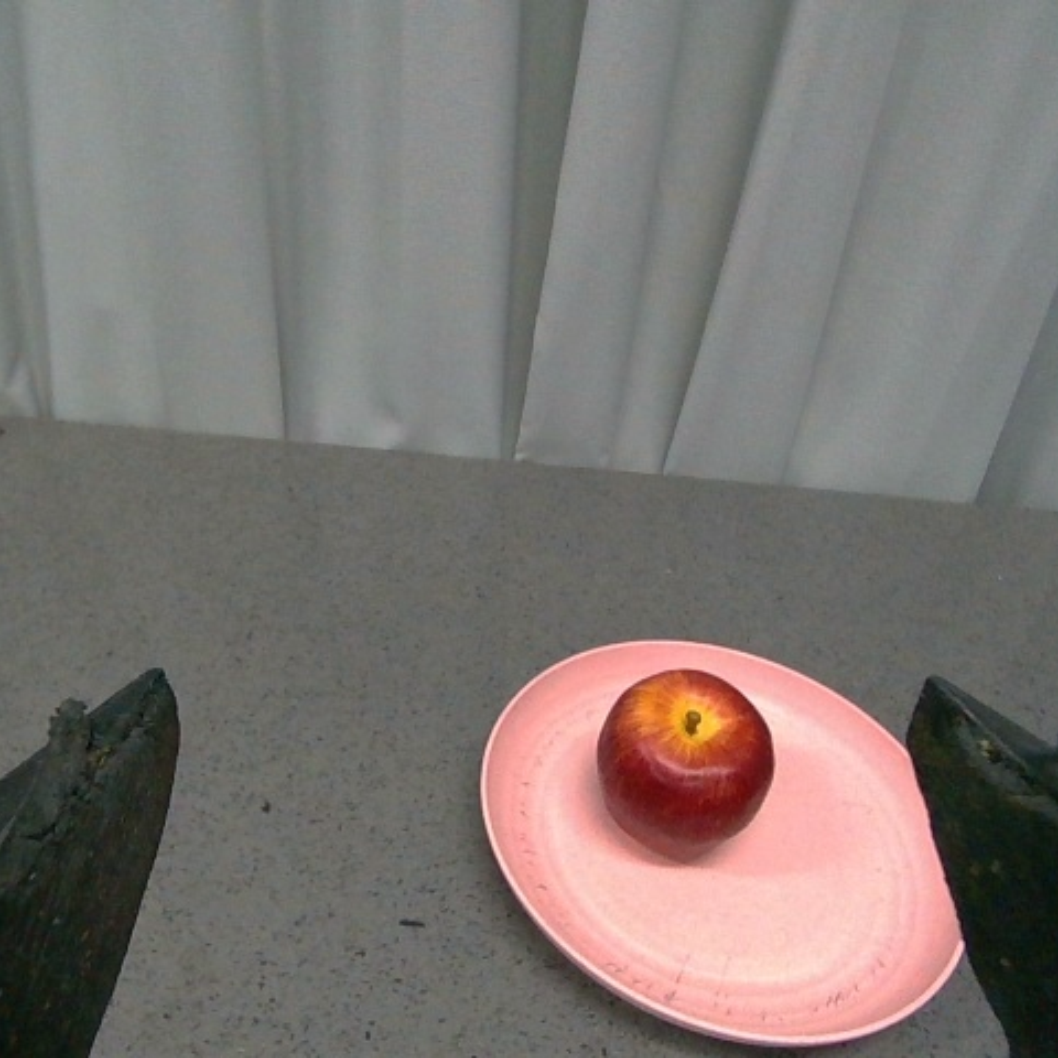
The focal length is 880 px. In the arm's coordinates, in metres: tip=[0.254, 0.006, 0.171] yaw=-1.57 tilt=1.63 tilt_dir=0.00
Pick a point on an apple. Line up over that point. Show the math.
Apple: at (682, 761)
Spot straight below the gripper: below the picture
Offset right in the picture ≈ 0.097 m
Offset up in the picture ≈ 0.217 m
Picture right, in the arm's axes = (cos(yaw), sin(yaw)) = (cos(-1.57), sin(-1.57)) = (0.001, -1.000)
Picture up, in the arm's axes = (-sin(yaw), cos(yaw)) = (1.000, 0.001)
Move = offset right · picture right + offset up · picture up = 0.097 · (0.001, -1.000) + 0.217 · (1.000, 0.001) = (0.217, -0.097) m
Target = tip + move = (0.254, 0.006) + (0.217, -0.097) = (0.471, -0.091) m
Distance to move = √(0.217² + (-0.097)²) = 0.238 m
Already lined up (within 0.02 m)? 0.238 ≥ 0.02, so no
